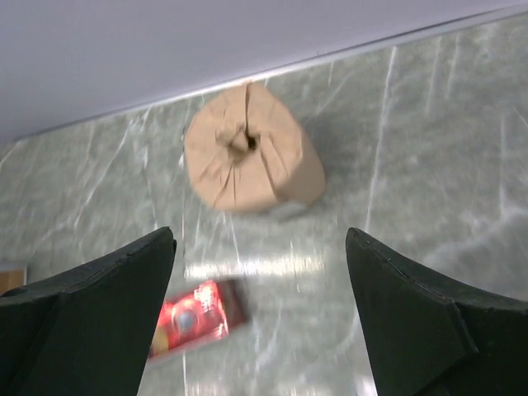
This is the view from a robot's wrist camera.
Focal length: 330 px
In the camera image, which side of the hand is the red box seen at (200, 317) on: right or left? left
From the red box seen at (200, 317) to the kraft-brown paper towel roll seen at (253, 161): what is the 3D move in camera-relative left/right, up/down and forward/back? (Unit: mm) right: 58, then up: 152, then back: 71
